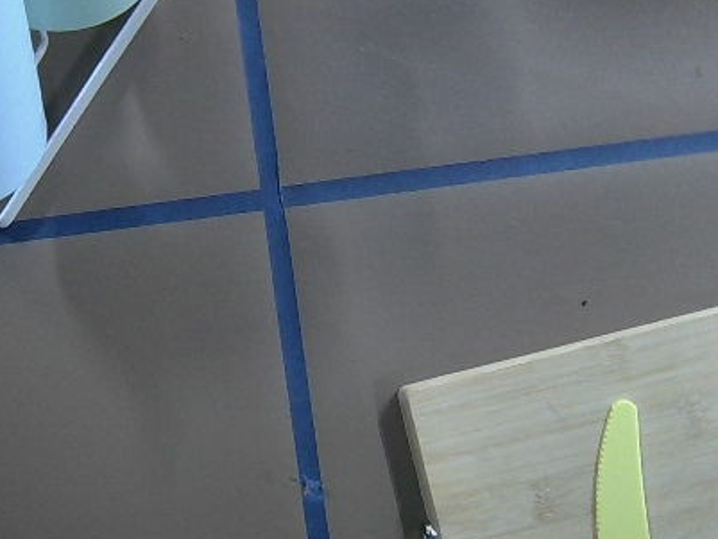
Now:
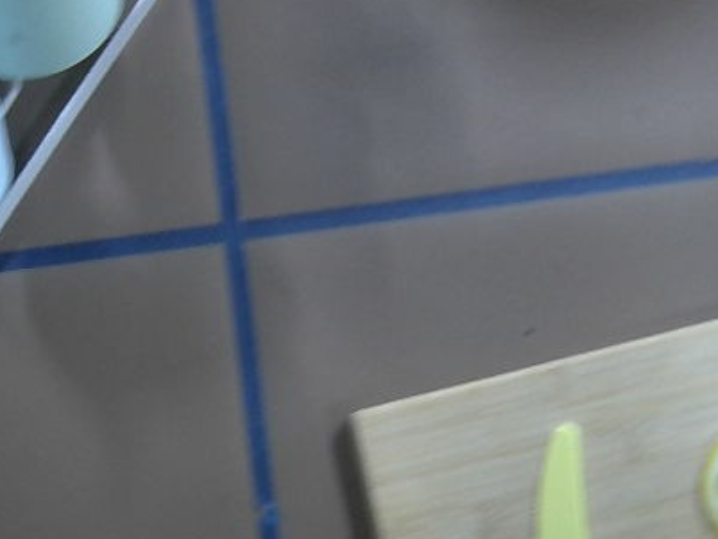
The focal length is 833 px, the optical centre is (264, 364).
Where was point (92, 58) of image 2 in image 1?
[127, 13]
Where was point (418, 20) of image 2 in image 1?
out of view
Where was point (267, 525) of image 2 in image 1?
[313, 503]
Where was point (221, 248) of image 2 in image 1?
[261, 215]
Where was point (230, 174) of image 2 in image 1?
[270, 136]
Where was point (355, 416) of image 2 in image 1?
[405, 390]
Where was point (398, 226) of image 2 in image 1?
[448, 190]
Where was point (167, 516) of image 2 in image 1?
[208, 496]
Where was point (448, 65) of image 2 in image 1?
[500, 19]
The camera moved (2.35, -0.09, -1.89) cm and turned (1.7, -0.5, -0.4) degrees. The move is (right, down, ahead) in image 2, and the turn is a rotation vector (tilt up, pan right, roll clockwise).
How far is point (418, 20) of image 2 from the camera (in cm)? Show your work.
Same point in image 1: out of view, so can't triangulate
Estimated depth: about 41.0 cm
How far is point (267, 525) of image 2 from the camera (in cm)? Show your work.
Same point in image 1: (313, 503)
Lens distortion: small
Without the rotation = (313, 503) rotated by (-1.7, 0.5, 0.4) degrees = (320, 529)
Shift in x = 320 - 267 = 53 px
Pixels from centre = 320 - 264 = 56 px
Depth = (focal length * move right - pixels from centre * move ahead) / shift = (833 * 2.35 - 56 * (-1.89)) / 53 = (1957.55 - (-105.84)) / 53 = 2063.39 / 53 = 38.9 cm
